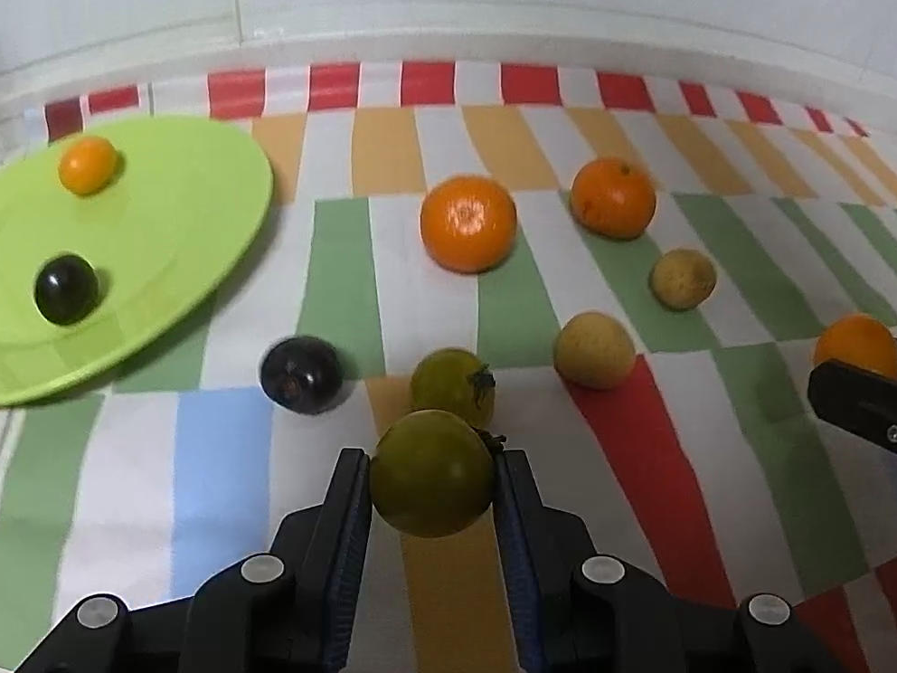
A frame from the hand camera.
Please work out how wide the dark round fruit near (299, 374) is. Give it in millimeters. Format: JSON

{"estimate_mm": 27}

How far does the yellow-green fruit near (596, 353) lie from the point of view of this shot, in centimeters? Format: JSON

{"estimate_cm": 18.4}

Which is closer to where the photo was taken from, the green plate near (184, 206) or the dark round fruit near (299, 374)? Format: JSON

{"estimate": "dark round fruit"}

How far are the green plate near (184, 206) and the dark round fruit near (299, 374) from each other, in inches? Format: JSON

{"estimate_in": 5.6}

